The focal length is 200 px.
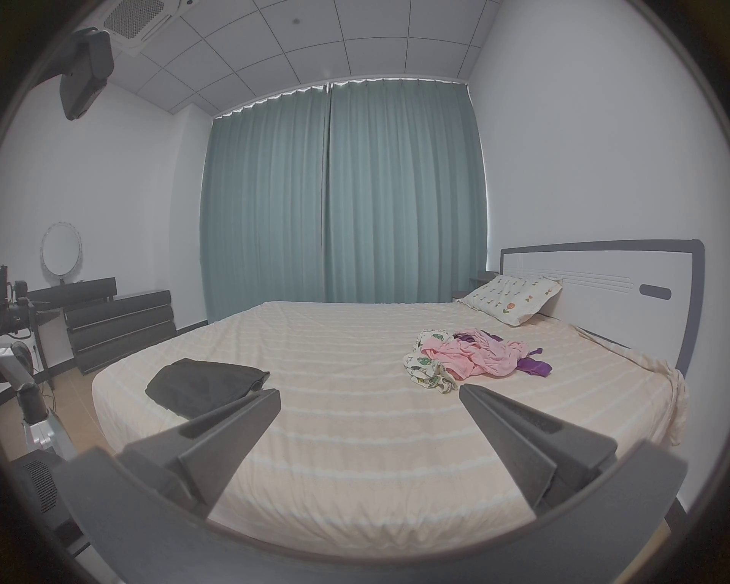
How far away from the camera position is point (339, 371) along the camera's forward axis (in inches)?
22.56

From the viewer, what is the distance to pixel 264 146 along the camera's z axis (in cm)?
179.4

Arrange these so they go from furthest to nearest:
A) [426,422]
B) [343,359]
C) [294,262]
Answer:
[294,262]
[343,359]
[426,422]

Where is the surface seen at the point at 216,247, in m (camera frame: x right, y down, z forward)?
(-1.806, -0.549, 2.018)

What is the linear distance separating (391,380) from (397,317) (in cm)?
67.1

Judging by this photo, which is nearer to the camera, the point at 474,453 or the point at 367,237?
the point at 474,453

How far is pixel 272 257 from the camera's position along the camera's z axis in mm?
1984

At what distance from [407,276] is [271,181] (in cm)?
177.1

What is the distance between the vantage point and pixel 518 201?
1.19 metres

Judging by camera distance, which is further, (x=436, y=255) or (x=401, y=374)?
(x=436, y=255)

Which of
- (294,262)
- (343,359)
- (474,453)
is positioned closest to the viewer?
(474,453)

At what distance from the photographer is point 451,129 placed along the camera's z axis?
5.205 ft

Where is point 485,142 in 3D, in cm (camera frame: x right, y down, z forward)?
(120.7, -150.2, 146.6)

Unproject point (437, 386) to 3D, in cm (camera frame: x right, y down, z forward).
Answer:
(19.3, 24.6, 47.5)

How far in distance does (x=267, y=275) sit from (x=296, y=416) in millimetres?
1933

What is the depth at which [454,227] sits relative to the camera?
5.813 ft

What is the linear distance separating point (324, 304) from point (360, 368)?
1030mm

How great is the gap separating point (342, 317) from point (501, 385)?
0.91m

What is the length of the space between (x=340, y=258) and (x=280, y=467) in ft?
5.83

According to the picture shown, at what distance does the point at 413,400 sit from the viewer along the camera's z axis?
43.2cm

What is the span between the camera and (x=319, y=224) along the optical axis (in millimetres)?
1876

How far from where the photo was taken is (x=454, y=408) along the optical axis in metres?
0.39

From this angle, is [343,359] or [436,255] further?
[436,255]
